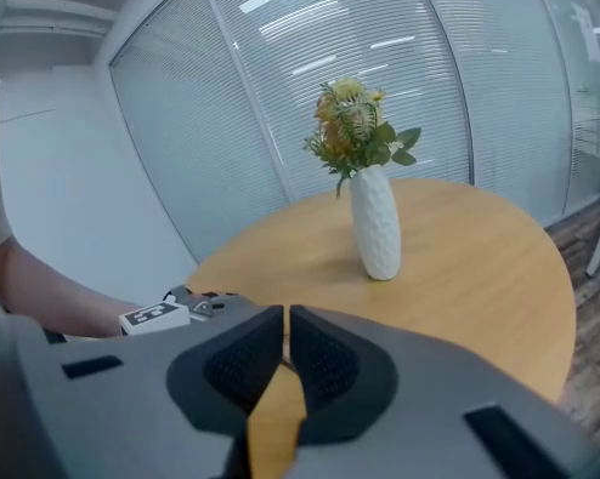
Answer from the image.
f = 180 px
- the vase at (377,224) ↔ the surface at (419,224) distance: 25 cm
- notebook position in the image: No notebook in this image
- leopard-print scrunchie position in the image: Not in view
